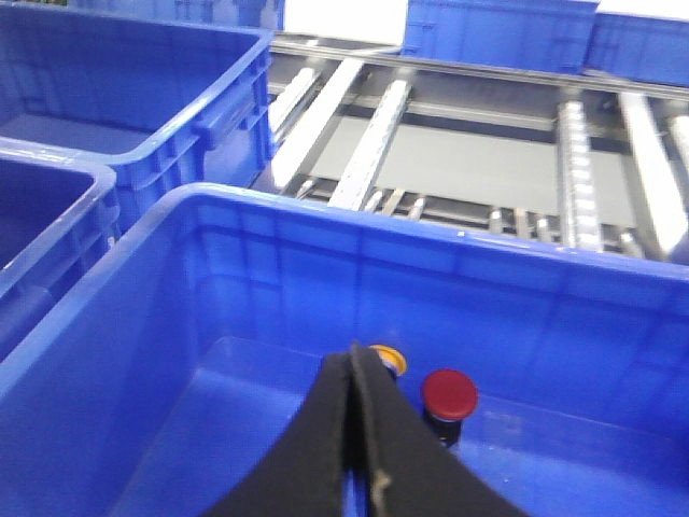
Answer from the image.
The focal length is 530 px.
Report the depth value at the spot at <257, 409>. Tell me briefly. Maybe 41.4 centimetres.
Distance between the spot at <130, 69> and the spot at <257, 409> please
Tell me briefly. 48.4 centimetres
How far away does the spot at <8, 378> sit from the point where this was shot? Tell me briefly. Roughly 25.5 centimetres from the viewpoint.
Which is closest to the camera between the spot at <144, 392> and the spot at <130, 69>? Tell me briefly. Should be the spot at <144, 392>.
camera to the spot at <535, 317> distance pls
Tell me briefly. Maybe 35.5 centimetres.
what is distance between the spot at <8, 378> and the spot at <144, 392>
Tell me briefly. Around 12.0 centimetres.
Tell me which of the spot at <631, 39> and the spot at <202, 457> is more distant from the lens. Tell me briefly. The spot at <631, 39>.
